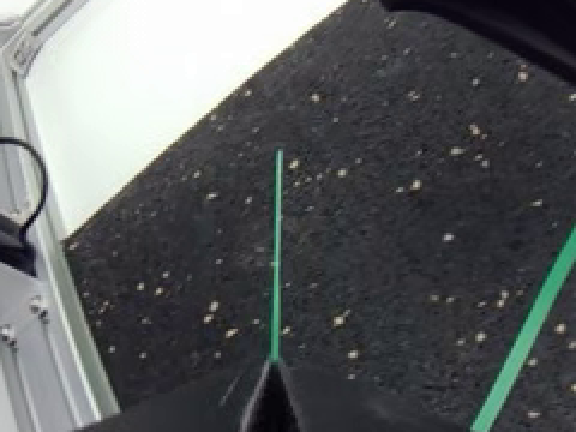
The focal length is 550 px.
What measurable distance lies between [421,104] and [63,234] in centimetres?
31.1

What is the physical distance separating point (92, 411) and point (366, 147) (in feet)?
0.804

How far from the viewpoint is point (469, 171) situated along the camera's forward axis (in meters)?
0.307

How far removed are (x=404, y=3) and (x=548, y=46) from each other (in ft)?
0.142

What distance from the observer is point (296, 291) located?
1.063ft

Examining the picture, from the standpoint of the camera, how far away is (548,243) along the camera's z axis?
10.62 inches

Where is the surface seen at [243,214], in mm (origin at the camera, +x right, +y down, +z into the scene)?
(-30, -1, 364)

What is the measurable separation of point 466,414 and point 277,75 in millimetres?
275

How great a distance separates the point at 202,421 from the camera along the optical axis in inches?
2.57

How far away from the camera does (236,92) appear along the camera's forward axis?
0.417 metres

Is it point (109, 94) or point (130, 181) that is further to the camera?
point (109, 94)

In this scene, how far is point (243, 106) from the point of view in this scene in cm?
40.6

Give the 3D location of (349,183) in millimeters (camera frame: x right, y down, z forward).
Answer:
(38, -20, 339)

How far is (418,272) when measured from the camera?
296mm

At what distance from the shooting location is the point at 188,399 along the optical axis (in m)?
0.074

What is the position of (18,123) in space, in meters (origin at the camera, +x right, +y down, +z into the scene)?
(-0.287, -0.100, 0.527)

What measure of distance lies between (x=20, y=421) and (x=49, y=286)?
105 millimetres

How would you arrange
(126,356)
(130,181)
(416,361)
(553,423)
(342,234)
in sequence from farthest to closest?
(130,181)
(126,356)
(342,234)
(416,361)
(553,423)

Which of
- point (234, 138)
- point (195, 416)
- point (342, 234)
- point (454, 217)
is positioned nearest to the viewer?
point (195, 416)

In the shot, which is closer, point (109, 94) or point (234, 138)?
point (234, 138)

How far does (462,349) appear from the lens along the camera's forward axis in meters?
0.268

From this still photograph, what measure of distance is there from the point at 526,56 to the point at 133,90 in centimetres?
43.0

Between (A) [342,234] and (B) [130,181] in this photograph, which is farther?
(B) [130,181]
